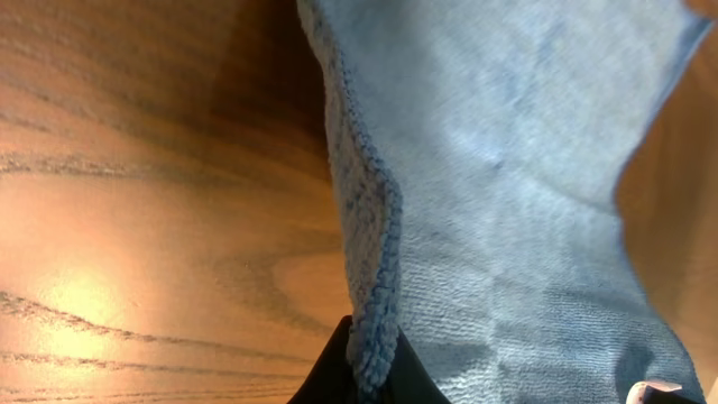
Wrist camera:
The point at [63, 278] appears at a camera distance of thirteen centimetres.
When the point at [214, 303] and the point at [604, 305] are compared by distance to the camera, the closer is the point at [214, 303].
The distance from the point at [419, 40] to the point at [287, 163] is eight centimetres.
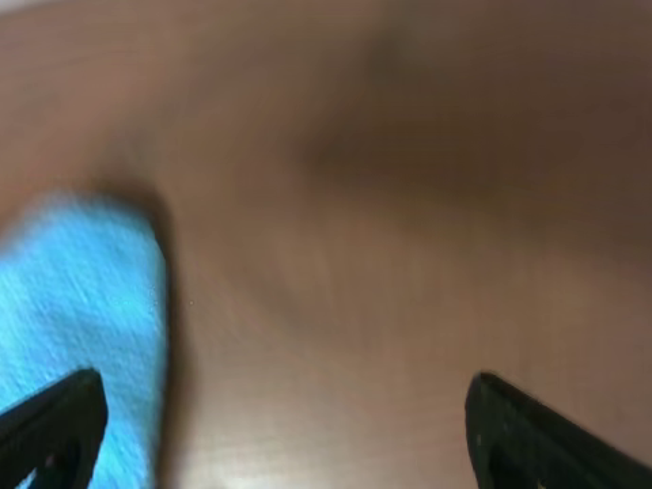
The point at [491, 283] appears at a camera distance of twenty centimetres.
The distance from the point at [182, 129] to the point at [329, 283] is ten centimetres.
